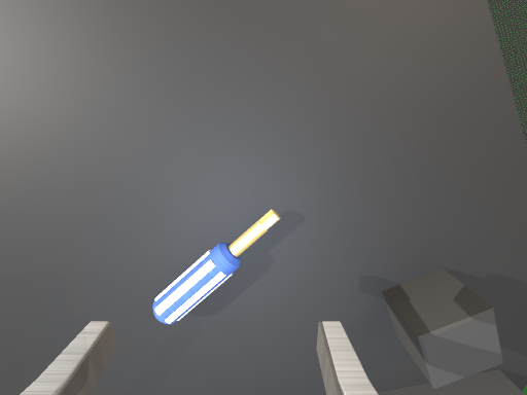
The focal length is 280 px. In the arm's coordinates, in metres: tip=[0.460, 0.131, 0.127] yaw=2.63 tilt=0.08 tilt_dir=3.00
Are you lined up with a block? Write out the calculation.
Block: at (444, 327)
Where the gripper would land: (228, 227)
Offset right in the picture ~ 0.115 m
Offset up in the picture ~ -0.043 m
Picture right, in the arm's axes = (cos(yaw), sin(yaw)) = (cos(2.63), sin(2.63)) = (-0.872, 0.490)
Picture up, in the arm's axes = (-sin(yaw), cos(yaw)) = (-0.490, -0.872)
Move = offset right * picture right + offset up * picture up = 0.115 * (-0.872, 0.490) + (-0.043) * (-0.490, -0.872) = (-0.079, 0.094) m
Target = tip + move = (0.460, 0.131) + (-0.079, 0.094) = (0.381, 0.225) m
Distance to move = sqrt((-0.079)**2 + 0.094**2) = 0.123 m
Lined up (within 0.02 m)? 0.123 >= 0.02, so no
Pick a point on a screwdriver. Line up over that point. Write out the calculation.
Screwdriver: at (207, 274)
Where the gripper would land: (228, 227)
Offset right in the picture ~ -0.012 m
Offset up in the picture ~ -0.020 m
Picture right, in the arm's axes = (cos(yaw), sin(yaw)) = (cos(2.63), sin(2.63)) = (-0.872, 0.490)
Picture up, in the arm's axes = (-sin(yaw), cos(yaw)) = (-0.490, -0.872)
Move = offset right * picture right + offset up * picture up = -0.012 * (-0.872, 0.490) + (-0.020) * (-0.490, -0.872) = (0.020, 0.012) m
Target = tip + move = (0.460, 0.131) + (0.020, 0.012) = (0.480, 0.143) m
Distance to move = sqrt(0.020**2 + 0.012**2) = 0.023 m
Lined up before moving (within 0.02 m)? 0.023 >= 0.02, so no
